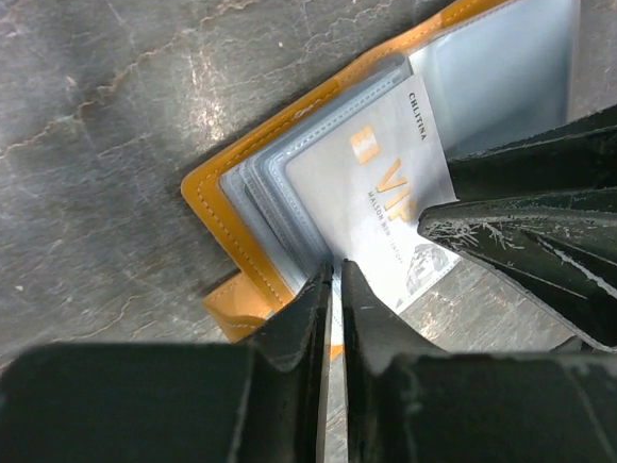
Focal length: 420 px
**Question:** How far is the card holder @ (260, 279) from where the fingertips are? (Unit: cm)
**Answer:** 2.6

**Question:** Align with the silvery credit card @ (380, 167): left or right?
**Answer:** right

**Question:** If the end effector travels 5 cm straight along where it's pointed, does it stop short of the silvery credit card @ (380, 167)? Return a boolean.
**Answer:** false

